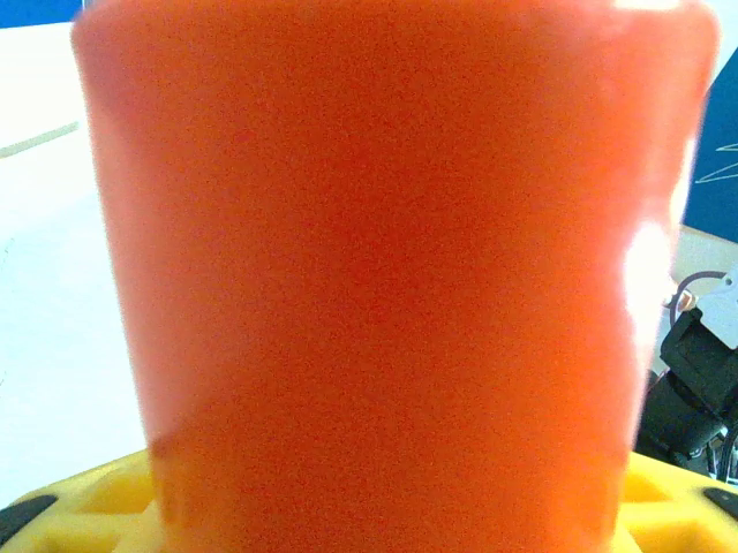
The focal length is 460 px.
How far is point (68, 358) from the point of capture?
0.34 metres

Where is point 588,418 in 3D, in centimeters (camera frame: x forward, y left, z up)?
(5.4, -2.6, -1.7)

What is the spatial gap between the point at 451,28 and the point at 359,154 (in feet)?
0.05

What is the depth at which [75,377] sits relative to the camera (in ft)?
1.07

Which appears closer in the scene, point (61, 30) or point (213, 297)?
point (213, 297)

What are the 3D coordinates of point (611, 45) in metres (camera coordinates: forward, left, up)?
(0.043, -0.023, 0.022)

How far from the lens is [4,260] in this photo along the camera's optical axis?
0.40 m

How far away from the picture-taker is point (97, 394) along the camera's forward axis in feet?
1.06

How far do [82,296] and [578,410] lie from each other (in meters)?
0.43

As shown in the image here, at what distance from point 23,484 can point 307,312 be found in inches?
12.39

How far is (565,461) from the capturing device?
0.06m

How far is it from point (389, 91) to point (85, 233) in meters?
0.51

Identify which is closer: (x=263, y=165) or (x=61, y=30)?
(x=263, y=165)

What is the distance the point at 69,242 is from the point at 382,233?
19.39 inches

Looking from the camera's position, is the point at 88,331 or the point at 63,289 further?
the point at 63,289

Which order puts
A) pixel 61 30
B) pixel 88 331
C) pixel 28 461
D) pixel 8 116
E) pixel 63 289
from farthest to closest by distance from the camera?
pixel 61 30 > pixel 8 116 > pixel 63 289 > pixel 88 331 > pixel 28 461

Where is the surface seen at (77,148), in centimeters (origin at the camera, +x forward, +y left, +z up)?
(58.6, 38.1, 16.7)

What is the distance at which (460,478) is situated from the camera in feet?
0.17

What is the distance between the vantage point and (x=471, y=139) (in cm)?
4.5

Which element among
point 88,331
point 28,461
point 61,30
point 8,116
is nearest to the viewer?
point 28,461

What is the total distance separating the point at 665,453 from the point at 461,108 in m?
0.50

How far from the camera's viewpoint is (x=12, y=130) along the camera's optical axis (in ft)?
1.79

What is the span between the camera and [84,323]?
36.9 cm
